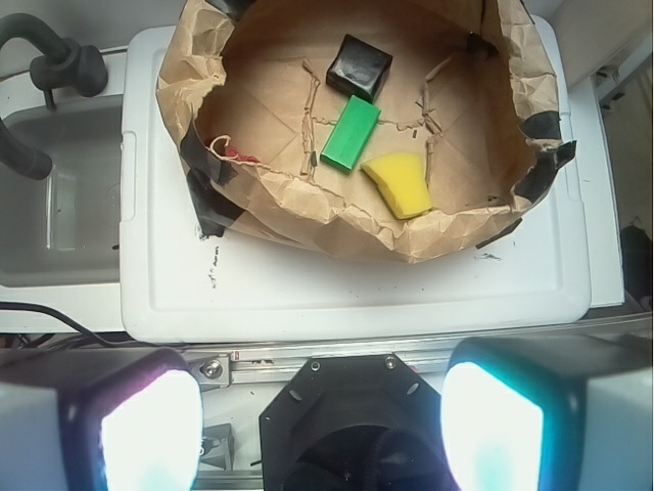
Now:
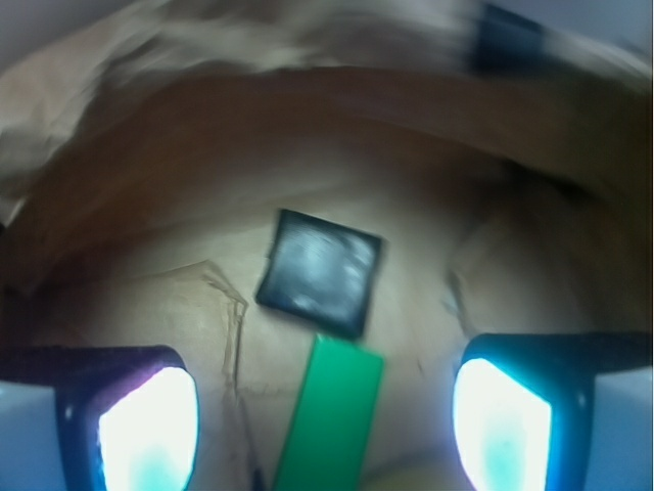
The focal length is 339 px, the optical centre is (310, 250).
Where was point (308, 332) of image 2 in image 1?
[347, 100]
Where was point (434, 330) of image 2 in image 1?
[408, 112]
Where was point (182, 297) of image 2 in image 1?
[290, 73]
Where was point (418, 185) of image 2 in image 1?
[418, 41]
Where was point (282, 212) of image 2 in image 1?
[345, 35]
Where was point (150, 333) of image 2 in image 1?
[272, 86]
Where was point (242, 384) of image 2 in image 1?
[313, 115]
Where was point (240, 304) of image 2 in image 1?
[317, 81]
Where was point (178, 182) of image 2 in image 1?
[299, 14]
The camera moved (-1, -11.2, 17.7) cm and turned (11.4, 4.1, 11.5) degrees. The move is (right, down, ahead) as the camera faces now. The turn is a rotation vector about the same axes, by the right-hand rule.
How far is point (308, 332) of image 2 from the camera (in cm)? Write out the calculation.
In image 1: (347, 100)
Lens distortion: small
Without the rotation = (347, 100) rotated by (-11.4, -4.1, -11.5) degrees = (299, 173)
Shift in y = 173 - 332 = -159 px
Pixels from centre = 173 - 250 = -77 px
Depth = (focal length × move down - pixels from centre × move ahead) / shift = (339 × (-11.2) - (-77) × 17.7) / (-159) = (-3796.8 - (-1362.9)) / (-159) = -2433.9 / (-159) = 15.3 cm
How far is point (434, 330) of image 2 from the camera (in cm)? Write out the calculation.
In image 1: (408, 112)
Lens distortion: small
Without the rotation = (408, 112) rotated by (-11.4, -4.1, -11.5) degrees = (357, 174)
Shift in y = 174 - 330 = -156 px
Pixels from centre = 174 - 250 = -76 px
Depth = (focal length × move down - pixels from centre × move ahead) / shift = (339 × (-11.2) - (-76) × 17.7) / (-156) = (-3796.8 - (-1345.2)) / (-156) = -2451.6 / (-156) = 15.7 cm
